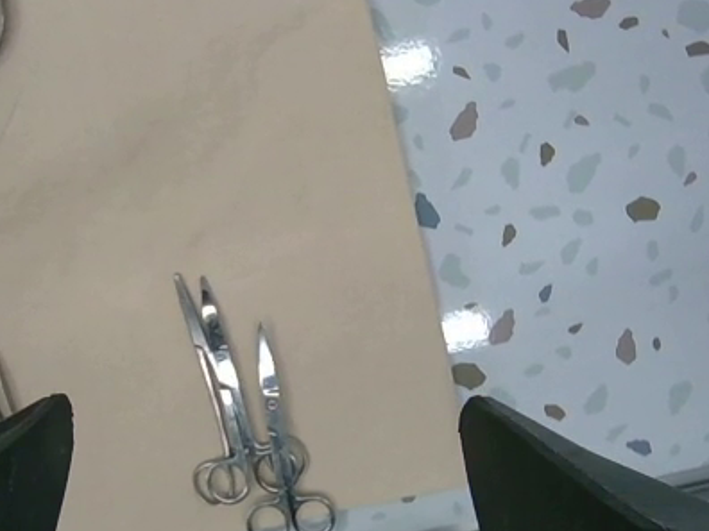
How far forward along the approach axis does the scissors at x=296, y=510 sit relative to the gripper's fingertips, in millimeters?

I'd say 107 mm.

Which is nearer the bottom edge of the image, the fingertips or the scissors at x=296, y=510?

The scissors at x=296, y=510 is nearer the bottom of the image than the fingertips.

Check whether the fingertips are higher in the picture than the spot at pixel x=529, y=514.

Yes.

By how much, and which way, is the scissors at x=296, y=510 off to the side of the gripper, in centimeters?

Best guess: 1.6 cm to the right.

